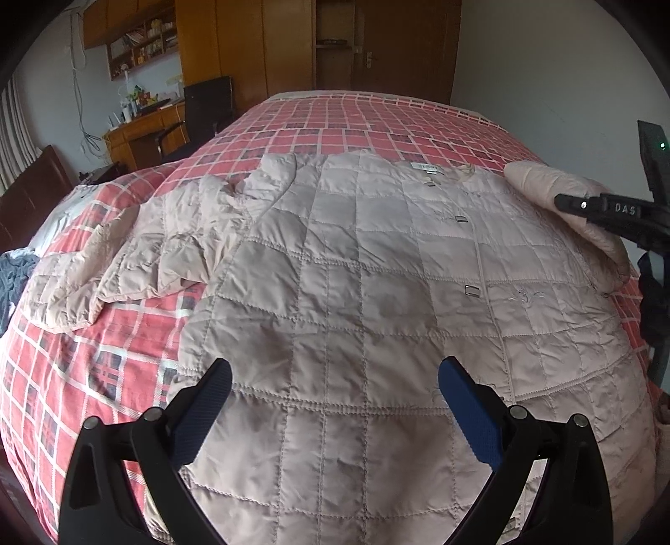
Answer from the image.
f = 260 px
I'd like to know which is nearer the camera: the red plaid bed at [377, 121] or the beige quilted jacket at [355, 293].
the beige quilted jacket
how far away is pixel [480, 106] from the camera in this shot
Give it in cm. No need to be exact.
around 153 centimeters
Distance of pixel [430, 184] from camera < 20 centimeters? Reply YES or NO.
NO
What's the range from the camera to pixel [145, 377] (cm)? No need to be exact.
around 16 centimeters
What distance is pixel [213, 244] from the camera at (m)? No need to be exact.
around 0.23 meters
